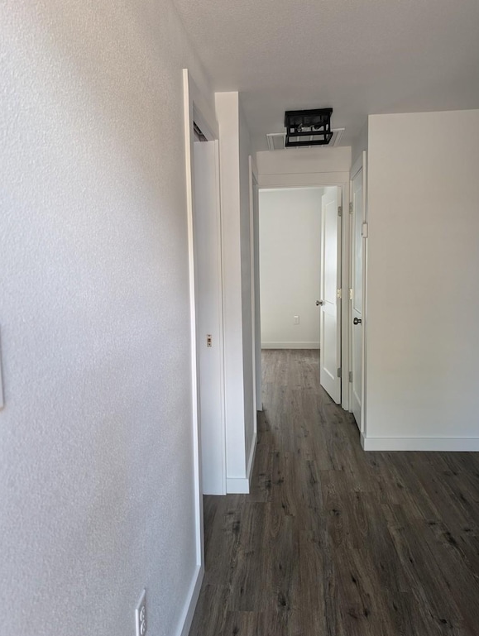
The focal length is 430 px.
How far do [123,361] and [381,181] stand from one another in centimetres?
255

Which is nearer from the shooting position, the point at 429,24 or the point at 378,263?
the point at 429,24

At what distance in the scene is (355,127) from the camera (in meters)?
3.17

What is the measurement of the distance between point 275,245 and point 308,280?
0.75 meters

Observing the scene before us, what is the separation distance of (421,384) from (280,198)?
406 centimetres

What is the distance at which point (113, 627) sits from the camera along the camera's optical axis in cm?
101

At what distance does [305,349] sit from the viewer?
668 cm

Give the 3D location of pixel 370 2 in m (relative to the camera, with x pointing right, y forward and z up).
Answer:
(0.49, 1.59, 1.18)

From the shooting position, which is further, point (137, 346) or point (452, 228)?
point (452, 228)

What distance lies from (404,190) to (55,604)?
3030 mm

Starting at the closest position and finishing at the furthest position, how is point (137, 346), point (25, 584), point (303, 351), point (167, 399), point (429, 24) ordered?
point (25, 584) < point (137, 346) < point (167, 399) < point (429, 24) < point (303, 351)

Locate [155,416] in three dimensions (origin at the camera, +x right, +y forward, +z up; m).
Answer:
(-0.26, 1.33, -0.31)

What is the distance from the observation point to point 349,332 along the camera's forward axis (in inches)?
155

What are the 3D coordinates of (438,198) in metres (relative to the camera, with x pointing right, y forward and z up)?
(1.39, 2.98, 0.84)

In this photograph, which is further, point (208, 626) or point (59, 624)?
point (208, 626)

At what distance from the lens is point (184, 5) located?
62.0 inches

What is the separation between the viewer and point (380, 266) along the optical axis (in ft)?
10.1

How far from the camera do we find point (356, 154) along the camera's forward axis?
3522 millimetres

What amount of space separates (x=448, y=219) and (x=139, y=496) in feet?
9.10

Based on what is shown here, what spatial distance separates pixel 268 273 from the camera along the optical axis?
6.64m

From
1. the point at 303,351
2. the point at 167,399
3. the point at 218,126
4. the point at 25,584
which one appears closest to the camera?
the point at 25,584

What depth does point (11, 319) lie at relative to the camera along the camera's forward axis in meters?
0.64

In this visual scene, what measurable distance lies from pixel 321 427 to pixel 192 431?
209 centimetres
